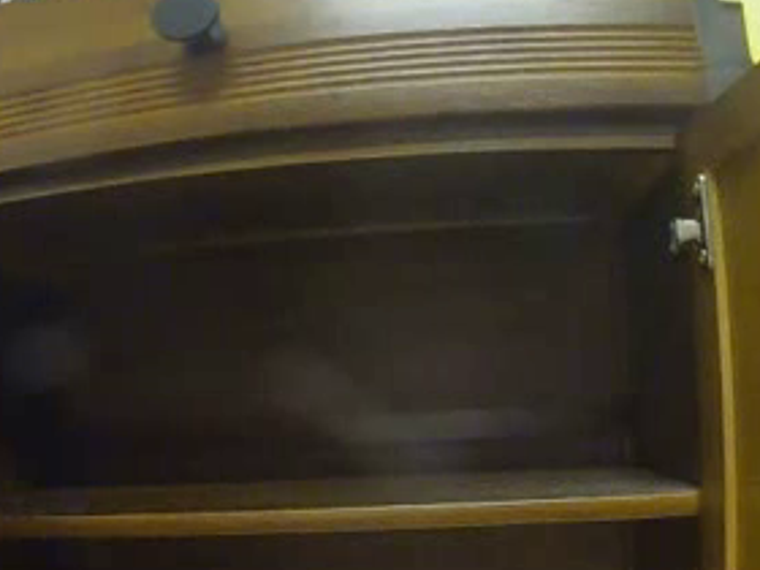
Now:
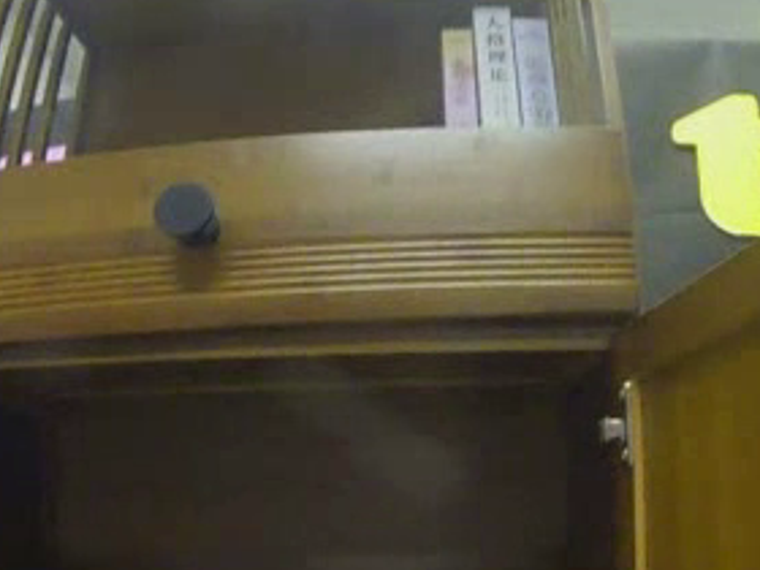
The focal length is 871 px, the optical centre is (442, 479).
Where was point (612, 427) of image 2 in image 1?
[684, 229]
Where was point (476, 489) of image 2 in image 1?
[526, 341]
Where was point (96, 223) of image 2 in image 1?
[90, 44]
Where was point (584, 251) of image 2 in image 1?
[640, 43]
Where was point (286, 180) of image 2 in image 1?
out of view
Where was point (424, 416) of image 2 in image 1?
[466, 262]
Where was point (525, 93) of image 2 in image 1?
out of view
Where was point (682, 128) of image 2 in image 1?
out of view
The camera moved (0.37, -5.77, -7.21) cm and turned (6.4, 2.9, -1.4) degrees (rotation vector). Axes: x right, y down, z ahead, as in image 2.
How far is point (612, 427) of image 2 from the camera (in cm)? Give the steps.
In image 1: (684, 229)
Lens distortion: too large to triangulate
Depth ≈ 50.7 cm
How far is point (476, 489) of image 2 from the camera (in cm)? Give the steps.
In image 1: (526, 341)
Lens distortion: too large to triangulate
Depth ≈ 77.3 cm
